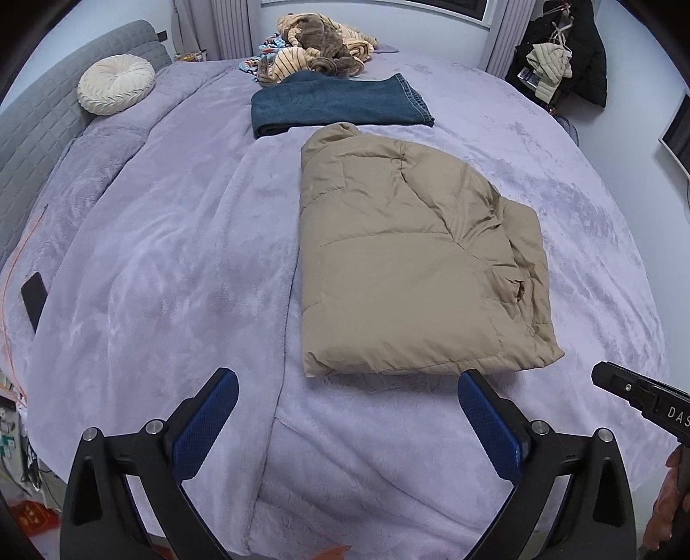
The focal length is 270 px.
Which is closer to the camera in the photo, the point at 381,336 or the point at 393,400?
the point at 381,336

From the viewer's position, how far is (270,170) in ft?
1.374

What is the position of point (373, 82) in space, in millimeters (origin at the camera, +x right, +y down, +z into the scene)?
(74, -579, 558)

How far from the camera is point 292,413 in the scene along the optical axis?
0.261m

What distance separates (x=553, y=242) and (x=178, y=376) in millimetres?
634

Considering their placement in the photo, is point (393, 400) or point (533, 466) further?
point (393, 400)

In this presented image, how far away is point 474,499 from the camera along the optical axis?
202 millimetres

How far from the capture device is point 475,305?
8.23 inches

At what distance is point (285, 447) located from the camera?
242mm

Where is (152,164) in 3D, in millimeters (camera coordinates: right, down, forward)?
(-426, -283, 416)

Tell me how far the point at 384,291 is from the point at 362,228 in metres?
0.069

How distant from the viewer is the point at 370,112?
0.508 metres

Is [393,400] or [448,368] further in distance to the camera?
[393,400]

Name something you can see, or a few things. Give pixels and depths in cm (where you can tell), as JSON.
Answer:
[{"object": "dark phone", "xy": [33, 295]}, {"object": "lavender bed cover", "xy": [173, 267], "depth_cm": 31.8}, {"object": "round cream cushion", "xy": [115, 84]}, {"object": "tan puffer jacket", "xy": [401, 259], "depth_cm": 22.8}, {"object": "grey headboard", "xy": [39, 125]}]

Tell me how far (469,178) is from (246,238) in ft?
0.984

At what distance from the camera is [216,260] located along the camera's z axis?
31.9cm

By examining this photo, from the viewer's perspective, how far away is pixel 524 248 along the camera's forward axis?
265 mm

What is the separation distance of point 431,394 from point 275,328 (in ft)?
0.633
